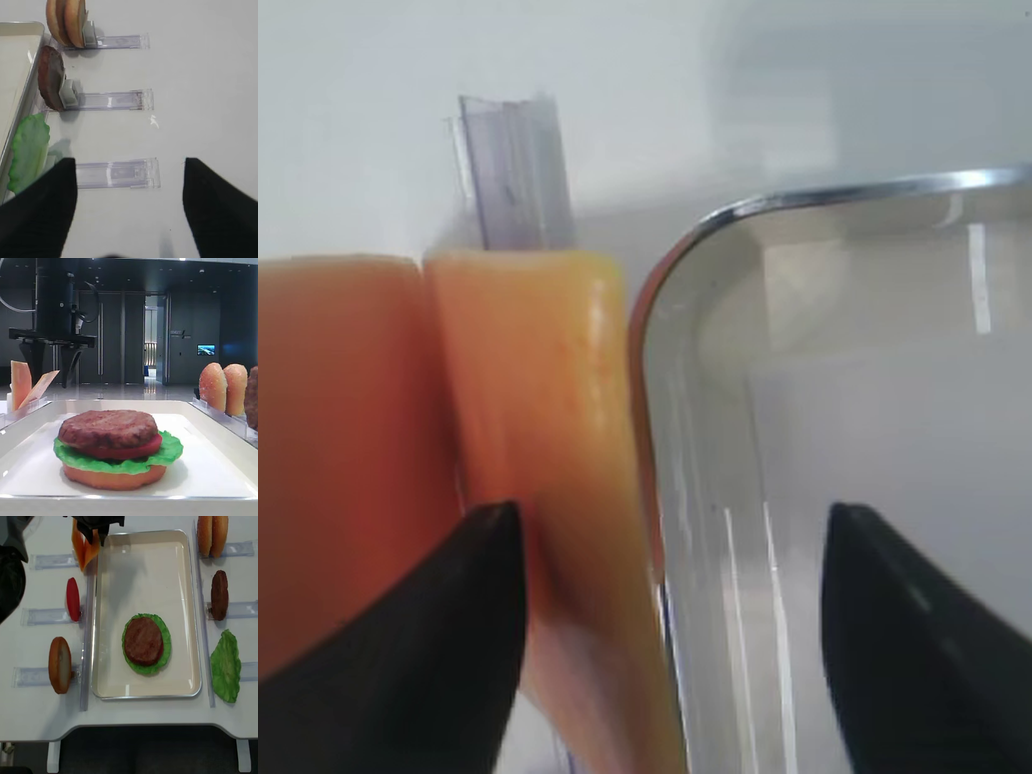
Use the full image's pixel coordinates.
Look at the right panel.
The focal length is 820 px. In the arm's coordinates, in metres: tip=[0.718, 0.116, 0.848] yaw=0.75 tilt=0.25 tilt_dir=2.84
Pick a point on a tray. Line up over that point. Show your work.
Tray: pixel (876, 401)
Going straight down, the gripper lands at: (673, 535)
Gap right in the picture ≈ 0.037 m
Gap up in the picture ≈ 0.008 m
Picture right, in the arm's axes = (cos(yaw), sin(yaw)) = (cos(0.75), sin(0.75)) = (0.732, 0.682)
Picture up, in the arm's axes = (-sin(yaw), cos(yaw)) = (-0.682, 0.732)
Move = gap right × picture right + gap up × picture up = 0.037 × (0.732, 0.682) + 0.008 × (-0.682, 0.732) = (0.022, 0.031) m
Target = tip + move = (0.718, 0.116) + (0.022, 0.031) = (0.740, 0.147) m
Distance to move = √(0.022² + 0.031²) = 0.038 m
Already lined up (within 0.02 m)? 0.038 ≥ 0.02, so no
